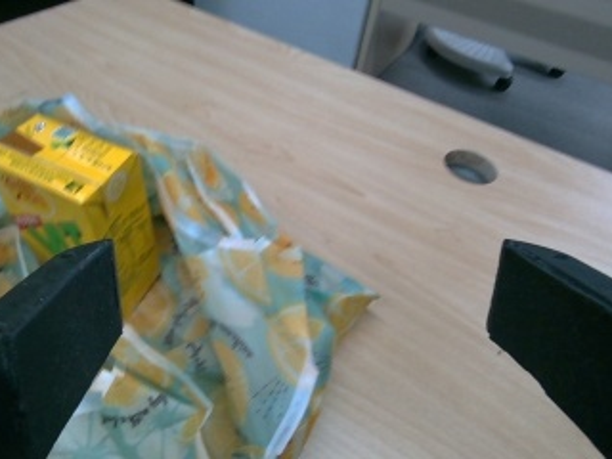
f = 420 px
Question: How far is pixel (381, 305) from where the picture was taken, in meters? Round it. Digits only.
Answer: 0.29

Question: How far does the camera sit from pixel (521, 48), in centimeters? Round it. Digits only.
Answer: 125

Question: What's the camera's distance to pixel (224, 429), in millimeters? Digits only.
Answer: 206

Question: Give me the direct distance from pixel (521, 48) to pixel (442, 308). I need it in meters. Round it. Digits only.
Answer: 1.23

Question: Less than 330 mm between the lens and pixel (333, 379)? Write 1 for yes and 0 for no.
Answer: 1

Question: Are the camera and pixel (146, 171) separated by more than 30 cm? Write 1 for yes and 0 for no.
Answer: 0

